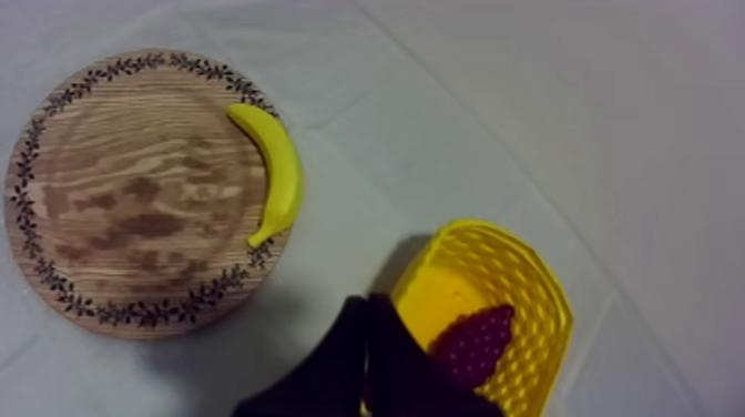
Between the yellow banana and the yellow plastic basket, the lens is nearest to the yellow banana.
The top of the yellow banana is 4.4 centimeters above the table.
